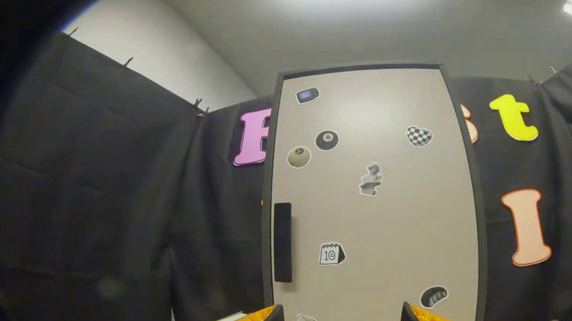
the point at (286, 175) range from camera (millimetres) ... 444
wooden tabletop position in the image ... no wooden tabletop in this image
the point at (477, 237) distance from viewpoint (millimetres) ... 272
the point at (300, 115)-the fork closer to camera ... fork not visible
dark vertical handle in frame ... yep
